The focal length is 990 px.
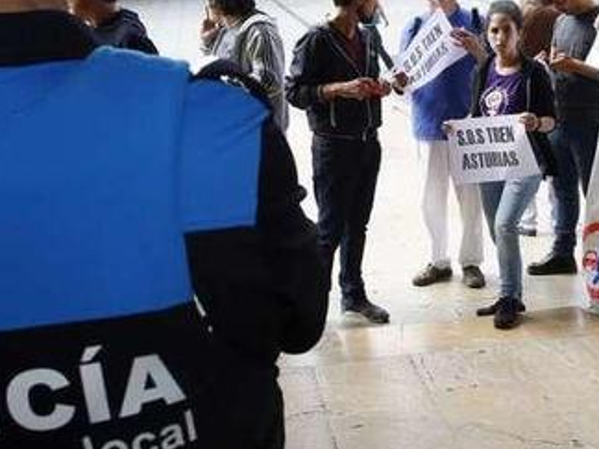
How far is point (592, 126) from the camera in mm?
5968

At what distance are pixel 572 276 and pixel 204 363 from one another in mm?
5011

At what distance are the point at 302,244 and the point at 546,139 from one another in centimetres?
437

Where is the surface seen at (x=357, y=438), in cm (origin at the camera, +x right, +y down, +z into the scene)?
(23, 84, 389)

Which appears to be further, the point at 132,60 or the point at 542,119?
the point at 542,119

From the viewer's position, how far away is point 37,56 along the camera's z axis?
114cm

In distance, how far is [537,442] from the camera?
12.2 feet

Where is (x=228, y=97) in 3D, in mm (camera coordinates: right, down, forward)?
(-81, -149, 1156)

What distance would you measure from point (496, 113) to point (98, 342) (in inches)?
176

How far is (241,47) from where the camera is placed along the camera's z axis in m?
5.44

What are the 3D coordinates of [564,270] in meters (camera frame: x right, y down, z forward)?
(1.63, 0.28, 5.95)

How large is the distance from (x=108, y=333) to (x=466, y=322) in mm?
4213

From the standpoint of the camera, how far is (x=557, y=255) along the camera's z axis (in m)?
6.02

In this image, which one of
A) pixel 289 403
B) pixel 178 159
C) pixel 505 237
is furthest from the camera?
pixel 505 237

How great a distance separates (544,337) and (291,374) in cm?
127

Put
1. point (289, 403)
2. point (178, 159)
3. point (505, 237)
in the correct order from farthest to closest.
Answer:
1. point (505, 237)
2. point (289, 403)
3. point (178, 159)

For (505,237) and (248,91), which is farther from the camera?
(505,237)

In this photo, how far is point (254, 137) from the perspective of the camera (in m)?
1.14

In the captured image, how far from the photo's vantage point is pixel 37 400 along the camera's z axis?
114 centimetres

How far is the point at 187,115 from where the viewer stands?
112 cm

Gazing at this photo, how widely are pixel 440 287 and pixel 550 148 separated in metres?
1.11

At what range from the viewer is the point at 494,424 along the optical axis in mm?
3911

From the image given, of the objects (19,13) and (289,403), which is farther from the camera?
(289,403)
